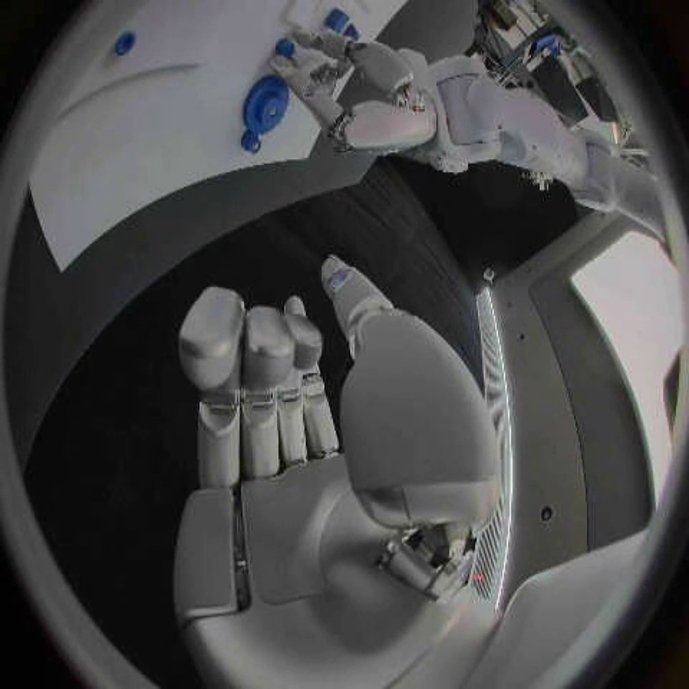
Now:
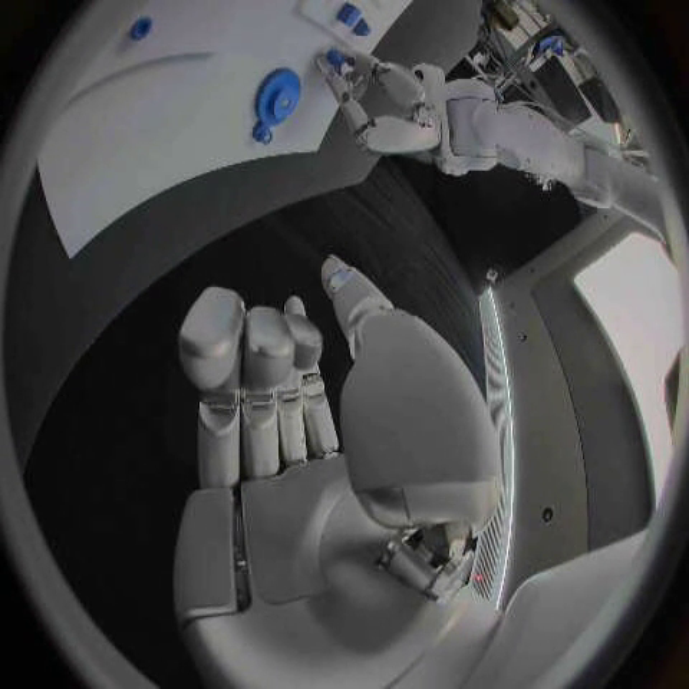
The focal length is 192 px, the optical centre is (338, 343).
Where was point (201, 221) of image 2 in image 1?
[194, 229]
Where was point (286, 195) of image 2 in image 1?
[279, 200]
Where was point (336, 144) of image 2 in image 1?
[330, 147]
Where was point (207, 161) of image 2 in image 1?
[197, 171]
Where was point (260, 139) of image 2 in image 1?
[249, 148]
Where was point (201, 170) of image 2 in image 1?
[192, 180]
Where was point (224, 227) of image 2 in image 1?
[217, 234]
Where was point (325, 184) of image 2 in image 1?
[319, 187]
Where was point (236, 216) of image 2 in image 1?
[229, 222]
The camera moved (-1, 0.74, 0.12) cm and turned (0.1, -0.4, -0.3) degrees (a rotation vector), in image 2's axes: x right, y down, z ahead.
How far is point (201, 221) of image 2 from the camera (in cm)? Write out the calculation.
Match in image 1: (194, 229)
Lens distortion: too large to triangulate
Estimated depth ~ 20.9 cm
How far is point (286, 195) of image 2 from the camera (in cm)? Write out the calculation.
Match in image 1: (279, 200)
Lens distortion: too large to triangulate
Estimated depth ~ 35.2 cm
